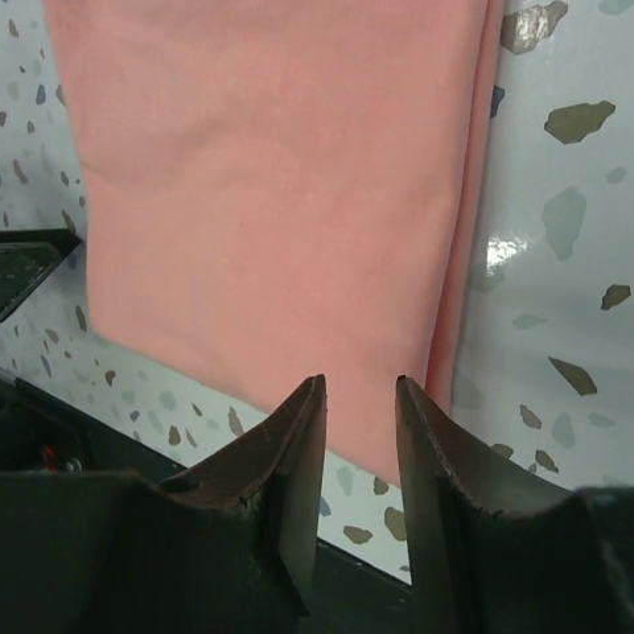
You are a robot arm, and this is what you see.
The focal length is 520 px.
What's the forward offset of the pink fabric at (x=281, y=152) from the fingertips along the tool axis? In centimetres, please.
9.7 centimetres.
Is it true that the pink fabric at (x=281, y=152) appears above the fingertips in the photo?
Yes.
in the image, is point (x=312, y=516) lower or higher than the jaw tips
Lower.
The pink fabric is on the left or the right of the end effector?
Left.
